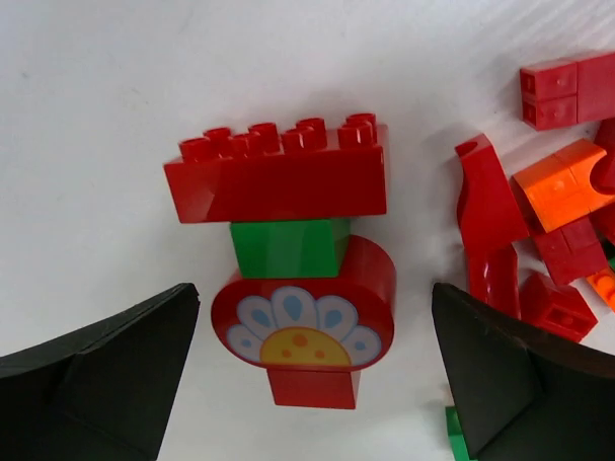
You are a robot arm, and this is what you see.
For the quickest grab of the small orange brick at (604,281), should the gripper parked at the left or right edge of the picture be used?
right
Measuring x from the photo's centre, increasing to the right, is the small orange brick at (604,281)'s horizontal error positive or negative?
positive
